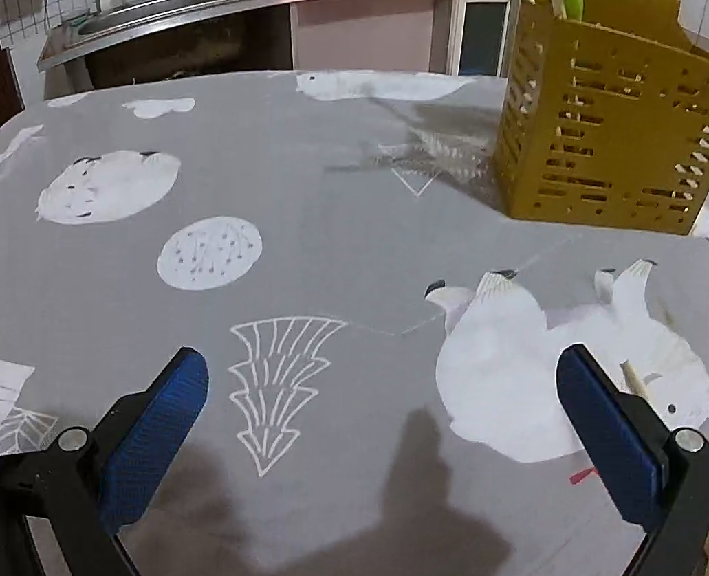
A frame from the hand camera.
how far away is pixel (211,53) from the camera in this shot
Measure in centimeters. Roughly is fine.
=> approximately 90 centimeters
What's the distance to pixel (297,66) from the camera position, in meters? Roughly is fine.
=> approximately 1.00 meters
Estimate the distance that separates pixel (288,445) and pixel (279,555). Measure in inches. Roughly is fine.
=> approximately 2 inches
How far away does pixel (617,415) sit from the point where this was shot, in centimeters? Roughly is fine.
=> approximately 8 centimeters
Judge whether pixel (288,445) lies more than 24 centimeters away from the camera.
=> no
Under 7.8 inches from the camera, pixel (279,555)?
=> yes
